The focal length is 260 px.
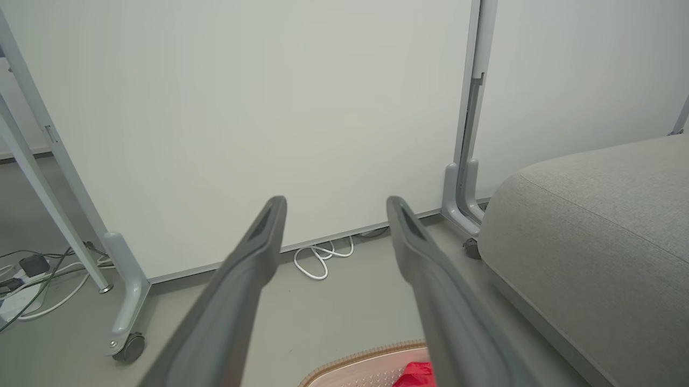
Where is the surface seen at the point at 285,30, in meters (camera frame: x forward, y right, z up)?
(0.558, -0.130, 0.332)

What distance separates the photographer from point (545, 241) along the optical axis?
0.463m

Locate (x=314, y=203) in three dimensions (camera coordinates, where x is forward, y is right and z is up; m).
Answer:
(0.759, -0.089, -0.054)

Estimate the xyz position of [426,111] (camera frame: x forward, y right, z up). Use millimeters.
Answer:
(740, 227, 206)

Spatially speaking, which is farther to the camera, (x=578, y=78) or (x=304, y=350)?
(x=578, y=78)

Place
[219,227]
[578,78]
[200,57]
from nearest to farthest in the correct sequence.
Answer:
[200,57] < [219,227] < [578,78]

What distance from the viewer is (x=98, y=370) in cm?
56.3

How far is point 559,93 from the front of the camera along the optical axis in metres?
0.846

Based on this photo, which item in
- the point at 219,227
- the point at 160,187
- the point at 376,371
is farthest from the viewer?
the point at 219,227

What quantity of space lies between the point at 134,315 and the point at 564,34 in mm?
1406

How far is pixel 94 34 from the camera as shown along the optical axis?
46.6 cm

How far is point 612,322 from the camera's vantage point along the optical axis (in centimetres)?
36.1

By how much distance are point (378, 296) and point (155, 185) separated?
0.625 meters

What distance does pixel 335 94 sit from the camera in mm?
647

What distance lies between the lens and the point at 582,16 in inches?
29.28

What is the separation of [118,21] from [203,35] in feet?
0.497

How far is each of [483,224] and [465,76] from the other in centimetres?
41.2

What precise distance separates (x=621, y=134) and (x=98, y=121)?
172.5 centimetres

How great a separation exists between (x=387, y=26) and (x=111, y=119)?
2.098 feet

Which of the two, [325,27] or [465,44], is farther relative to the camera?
[465,44]

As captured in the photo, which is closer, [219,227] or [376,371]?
[376,371]

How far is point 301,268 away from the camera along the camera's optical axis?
0.810 m

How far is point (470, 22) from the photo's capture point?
2.191 feet
